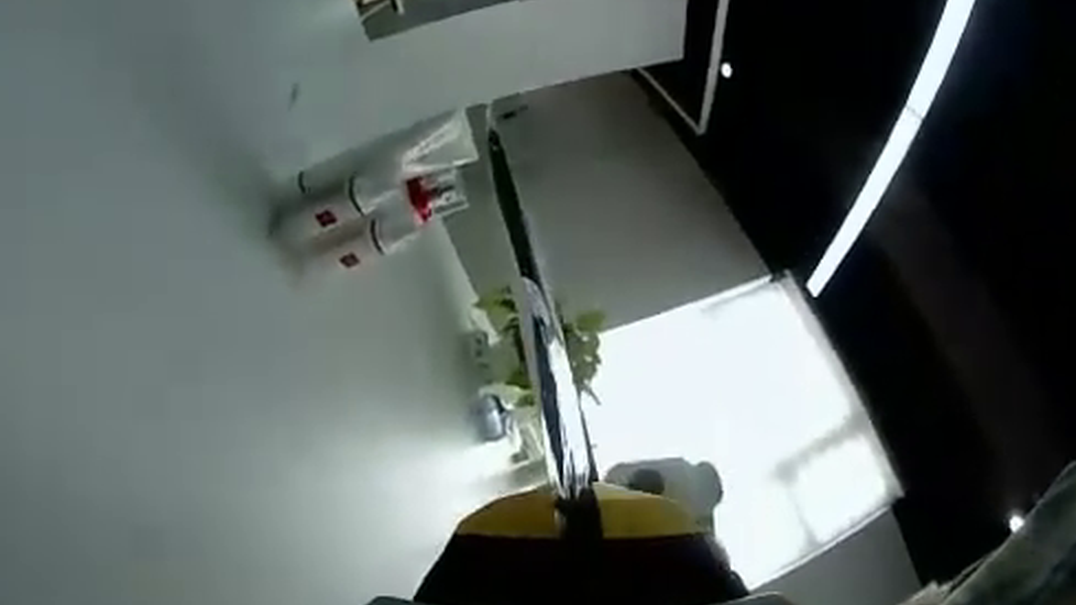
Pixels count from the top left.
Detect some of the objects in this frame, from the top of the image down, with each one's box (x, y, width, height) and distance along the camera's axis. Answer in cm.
1. white bottle: [273, 174, 130, 72], 33.2 cm
2. white bottle: [310, 202, 117, 69], 37.0 cm
3. green potted plant: [477, 286, 128, 123], 127.8 cm

